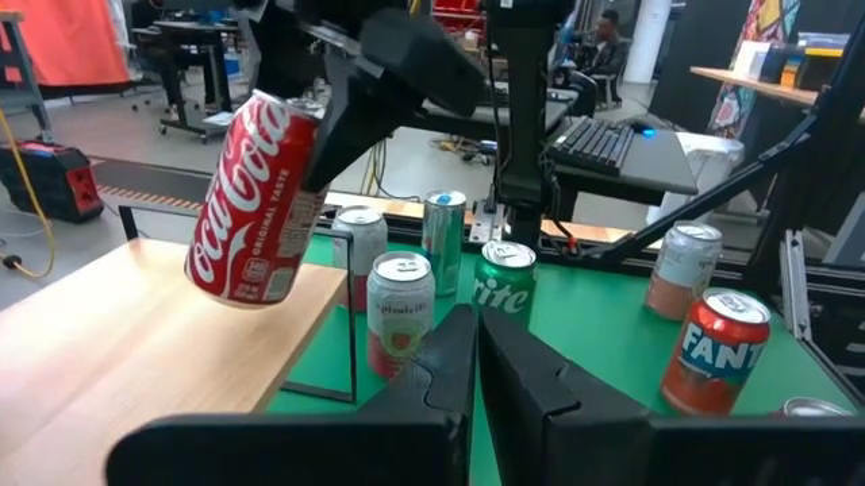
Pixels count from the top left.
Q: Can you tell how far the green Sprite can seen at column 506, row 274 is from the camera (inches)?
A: 17.0 in.
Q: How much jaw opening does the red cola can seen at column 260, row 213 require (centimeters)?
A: 6.0 cm.
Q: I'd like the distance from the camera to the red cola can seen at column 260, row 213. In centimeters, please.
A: 24.1 cm.
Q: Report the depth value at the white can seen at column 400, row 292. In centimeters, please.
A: 39.6 cm.
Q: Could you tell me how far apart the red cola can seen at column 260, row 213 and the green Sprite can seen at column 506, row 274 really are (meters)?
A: 0.257 m.
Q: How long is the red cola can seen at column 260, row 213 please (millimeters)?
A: 122 mm.
